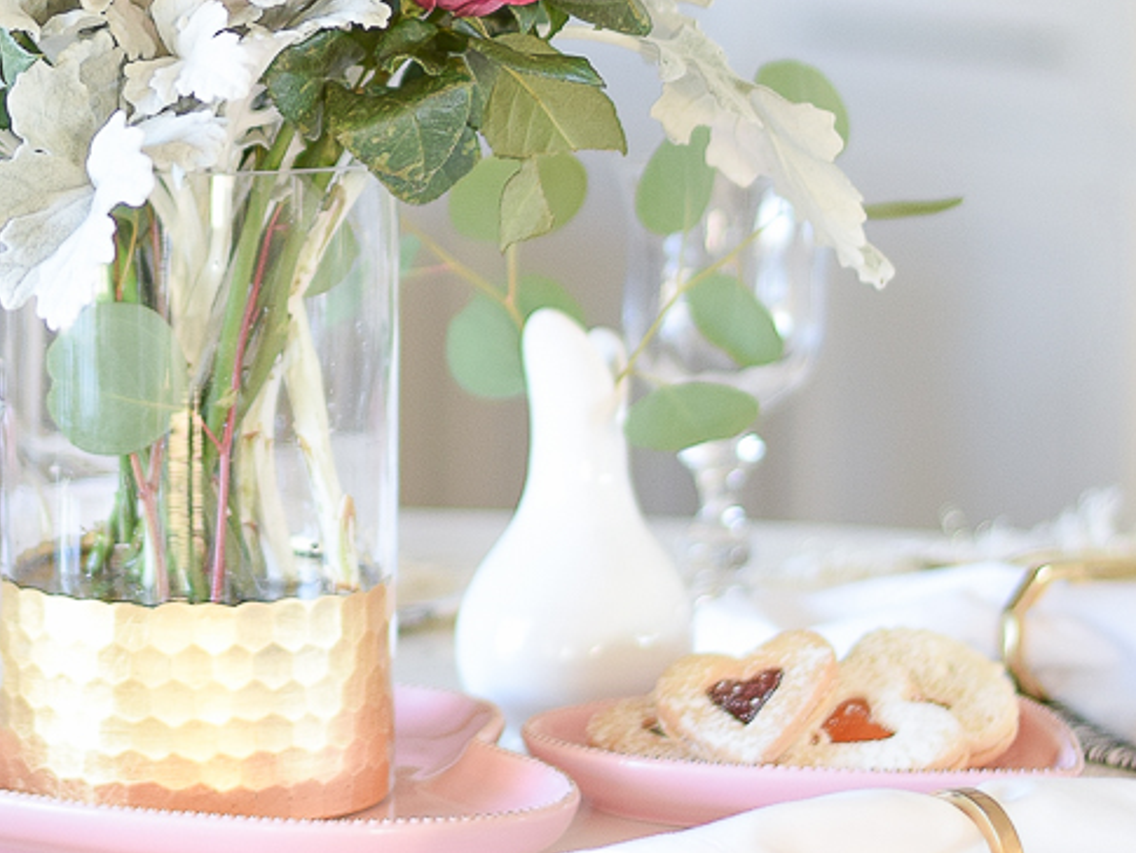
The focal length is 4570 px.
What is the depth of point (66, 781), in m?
1.395
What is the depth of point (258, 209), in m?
1.374
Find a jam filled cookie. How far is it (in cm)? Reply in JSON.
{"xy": [935, 687], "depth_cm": 146.9}
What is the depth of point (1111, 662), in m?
1.557
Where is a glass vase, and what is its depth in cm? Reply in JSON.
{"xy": [207, 505], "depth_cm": 138.3}
